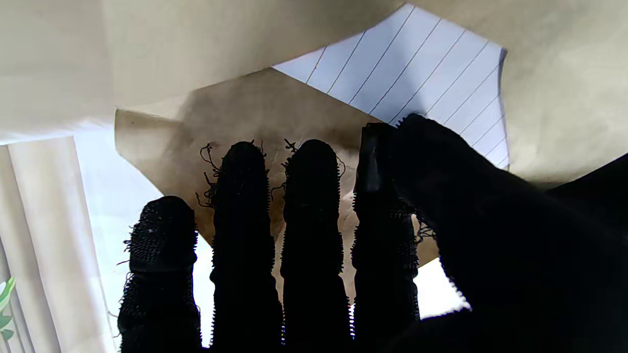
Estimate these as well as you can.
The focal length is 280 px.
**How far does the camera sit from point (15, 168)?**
approx. 0.391m

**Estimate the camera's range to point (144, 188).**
approx. 0.454m

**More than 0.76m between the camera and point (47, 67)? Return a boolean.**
false

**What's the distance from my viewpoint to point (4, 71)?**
approx. 0.363m

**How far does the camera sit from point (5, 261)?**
approx. 0.403m

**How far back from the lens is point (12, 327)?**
approx. 0.417m

